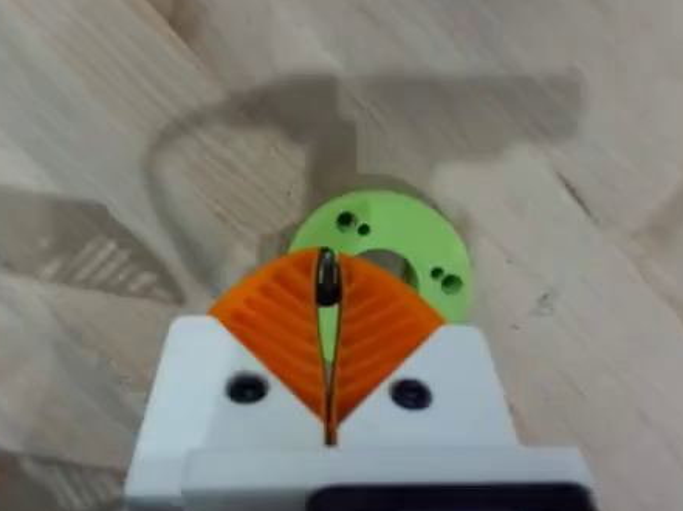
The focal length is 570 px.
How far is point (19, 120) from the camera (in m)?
0.264
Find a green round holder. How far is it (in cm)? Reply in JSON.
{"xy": [386, 239], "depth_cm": 26.2}
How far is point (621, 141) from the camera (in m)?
0.270
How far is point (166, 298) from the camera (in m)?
0.285
